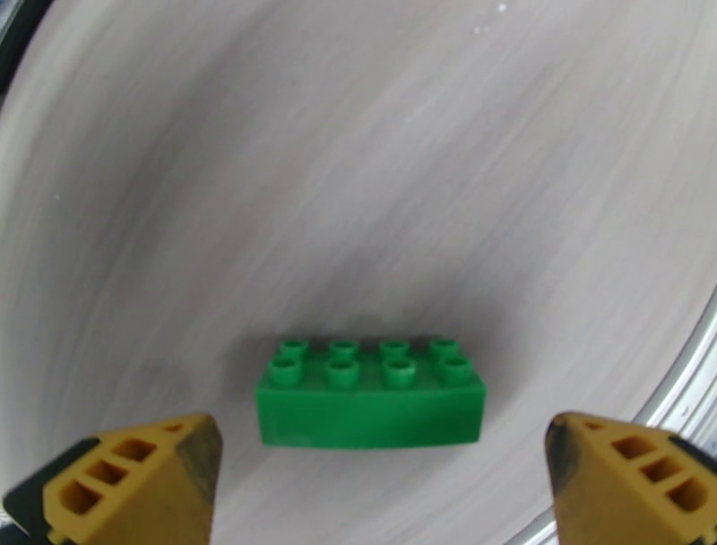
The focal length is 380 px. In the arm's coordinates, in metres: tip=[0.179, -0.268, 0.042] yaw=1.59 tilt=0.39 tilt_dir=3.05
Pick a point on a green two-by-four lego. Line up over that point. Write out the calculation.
Green two-by-four lego: pixel (368, 398)
Where the gripper would land: (384, 436)
Offset right in the image ≈ -0.004 m
Offset up in the image ≈ 0.012 m
Image right, in the arm's axes = (cos(yaw), sin(yaw)) = (cos(1.59), sin(1.59)) = (-0.019, 1.000)
Image up, in the arm's axes = (-sin(yaw), cos(yaw)) = (-1.000, -0.019)
Move = offset right × image right + offset up × image up = -0.004 × (-0.019, 1.000) + 0.012 × (-1.000, -0.019) = (-0.012, -0.004) m
Goal = tip + move = (0.179, -0.268) + (-0.012, -0.004) = (0.167, -0.272) m
Distance to move = √((-0.012)² + (-0.004)²) = 0.013 m
Lined up before moving (within 0.02 m)? 0.013 < 0.02, so yes
